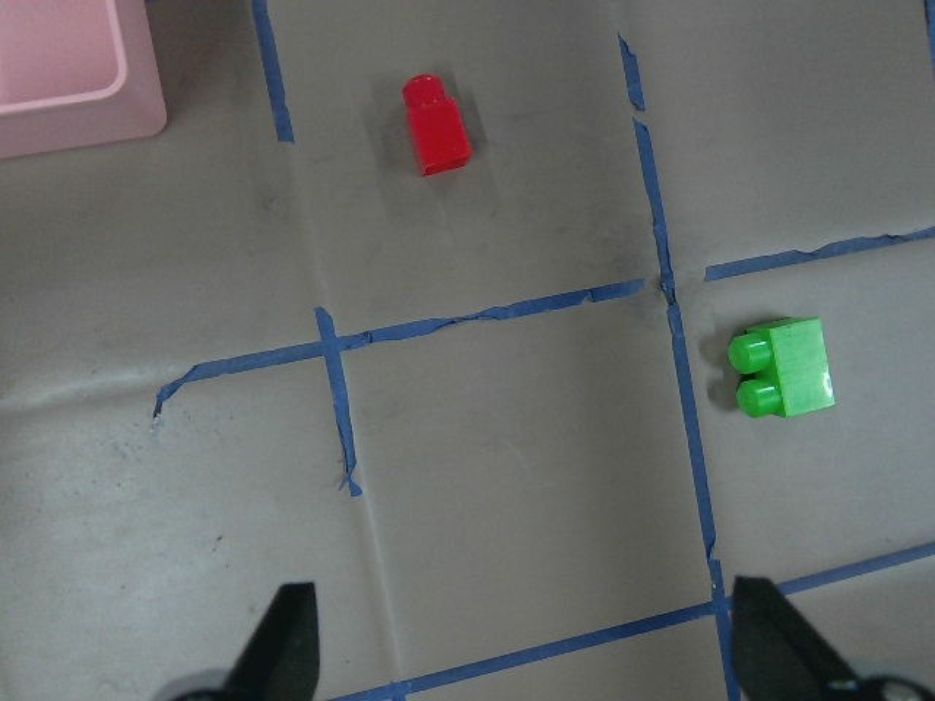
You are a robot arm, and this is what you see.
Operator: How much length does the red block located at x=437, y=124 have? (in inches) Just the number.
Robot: 2.4
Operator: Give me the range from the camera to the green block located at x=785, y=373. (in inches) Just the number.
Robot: 18.0
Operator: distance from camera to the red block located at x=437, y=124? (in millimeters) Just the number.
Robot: 421
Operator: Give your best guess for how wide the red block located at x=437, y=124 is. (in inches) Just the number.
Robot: 1.4
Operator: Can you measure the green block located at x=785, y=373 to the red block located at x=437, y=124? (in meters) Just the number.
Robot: 0.282
